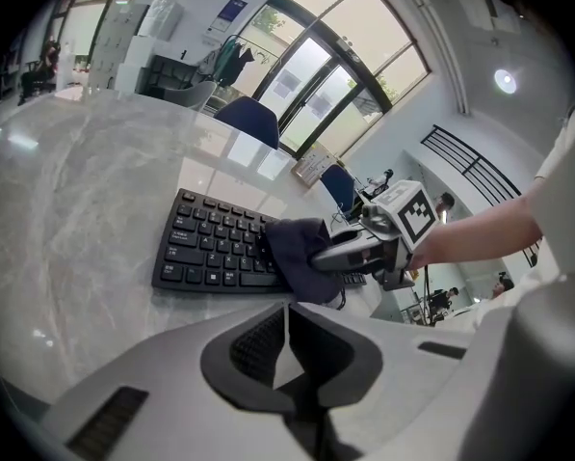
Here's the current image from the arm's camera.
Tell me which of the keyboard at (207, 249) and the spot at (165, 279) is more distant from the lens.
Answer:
the keyboard at (207, 249)
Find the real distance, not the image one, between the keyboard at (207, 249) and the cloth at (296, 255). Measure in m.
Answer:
0.116 m
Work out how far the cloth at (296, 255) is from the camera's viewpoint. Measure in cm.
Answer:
20.4 cm
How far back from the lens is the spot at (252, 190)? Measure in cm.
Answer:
30.4 cm
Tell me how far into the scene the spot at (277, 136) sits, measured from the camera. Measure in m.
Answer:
0.897 m
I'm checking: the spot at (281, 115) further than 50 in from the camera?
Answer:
yes
